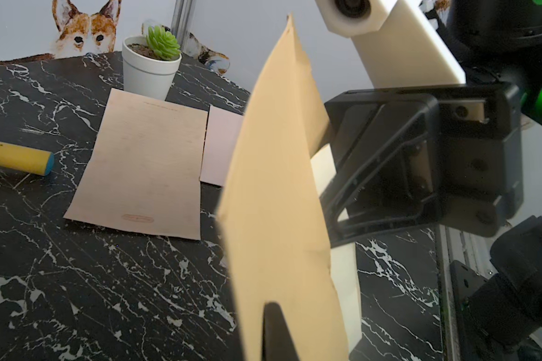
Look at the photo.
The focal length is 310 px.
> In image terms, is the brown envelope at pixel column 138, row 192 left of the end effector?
yes
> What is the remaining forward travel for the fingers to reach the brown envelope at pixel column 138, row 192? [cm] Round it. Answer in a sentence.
Ignoring sideways offset, the brown envelope at pixel column 138, row 192 is ahead of the fingertips along the approach axis by 25cm.
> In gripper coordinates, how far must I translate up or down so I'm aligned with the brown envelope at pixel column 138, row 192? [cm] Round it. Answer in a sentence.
In the gripper's own frame, the vertical correction needed to align with the brown envelope at pixel column 138, row 192 is 13cm down.
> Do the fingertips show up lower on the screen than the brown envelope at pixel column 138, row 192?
Yes.
